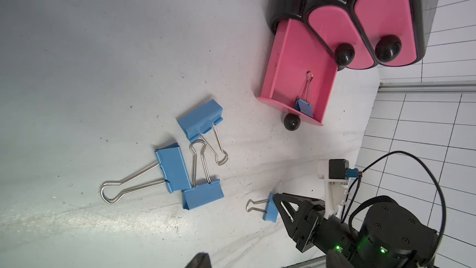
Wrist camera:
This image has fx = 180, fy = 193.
Q1. State whether the boxy blue clip at x=171, y=162 appears left or right of the gripper.
A1. Left.

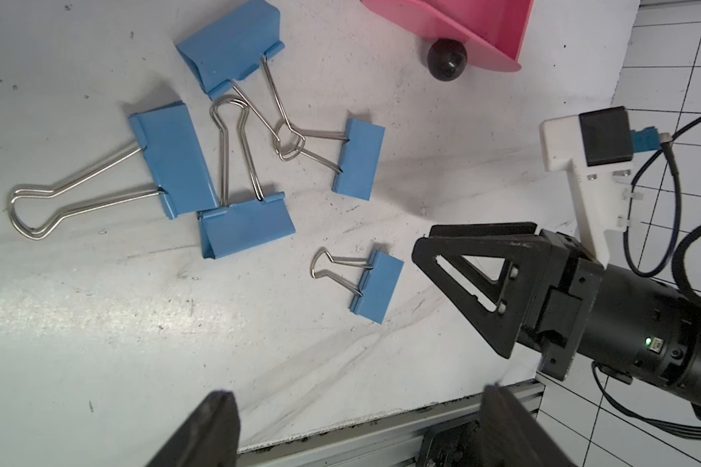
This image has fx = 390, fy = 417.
Q2. State whether the boxy blue clip at x=223, y=49 appears left or right of the gripper.
A2. Left.

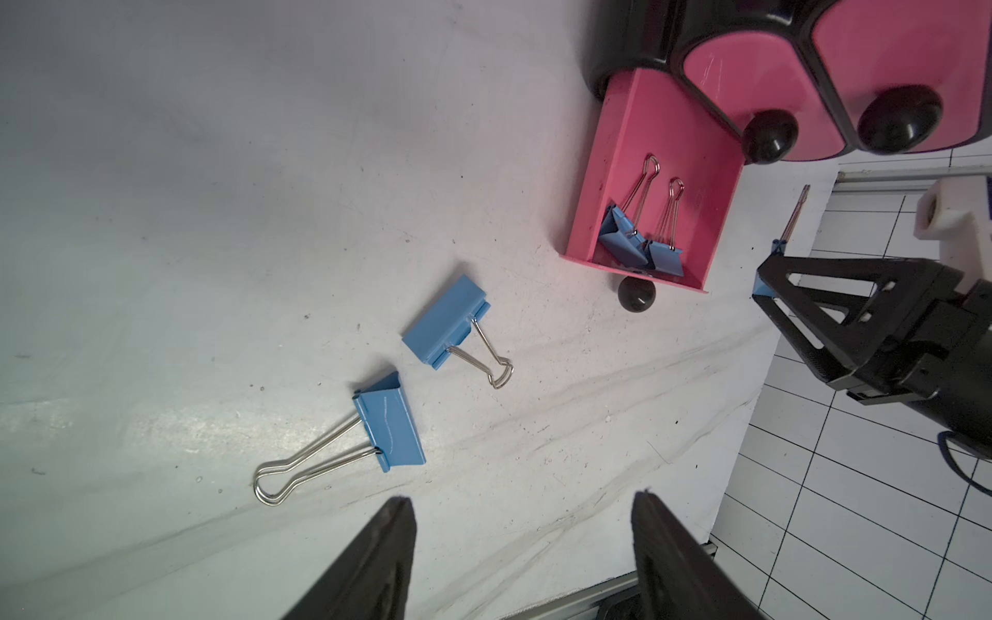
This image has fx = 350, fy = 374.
Q3. State whether the boxy blue clip at x=435, y=337 appears left or right of the gripper.
A3. Left.

